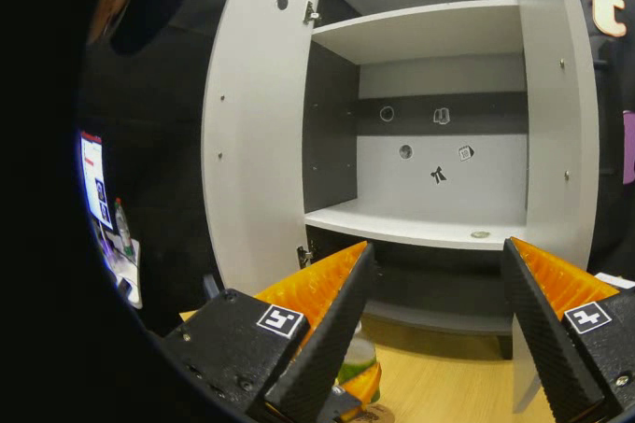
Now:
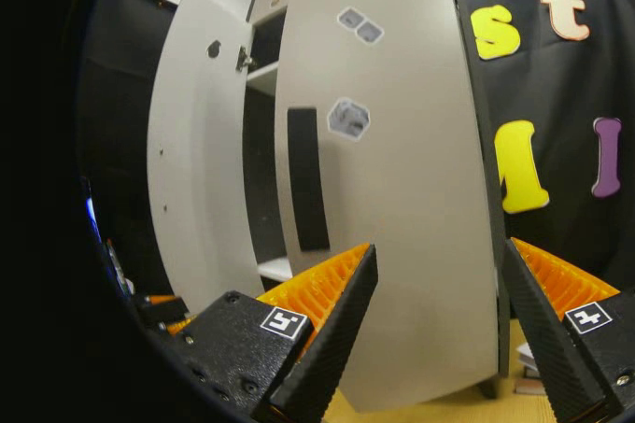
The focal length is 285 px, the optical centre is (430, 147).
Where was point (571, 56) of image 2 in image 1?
[608, 50]
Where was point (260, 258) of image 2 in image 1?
[309, 208]
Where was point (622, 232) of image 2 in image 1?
[631, 218]
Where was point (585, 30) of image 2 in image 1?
[622, 28]
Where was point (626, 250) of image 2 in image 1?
[632, 236]
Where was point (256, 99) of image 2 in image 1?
[320, 53]
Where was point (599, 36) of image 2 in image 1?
[634, 36]
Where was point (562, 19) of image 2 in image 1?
[603, 14]
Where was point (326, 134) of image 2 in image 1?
moved
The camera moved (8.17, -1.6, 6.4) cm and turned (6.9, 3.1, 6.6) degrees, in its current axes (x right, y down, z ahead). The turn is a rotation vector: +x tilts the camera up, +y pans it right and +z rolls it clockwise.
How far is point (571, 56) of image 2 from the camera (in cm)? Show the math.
In image 1: (608, 50)
Lens distortion: too large to triangulate
Depth by eye ~ 74.4 cm
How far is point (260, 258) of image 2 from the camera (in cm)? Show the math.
In image 1: (309, 208)
Lens distortion: too large to triangulate
Depth by eye ~ 51.3 cm
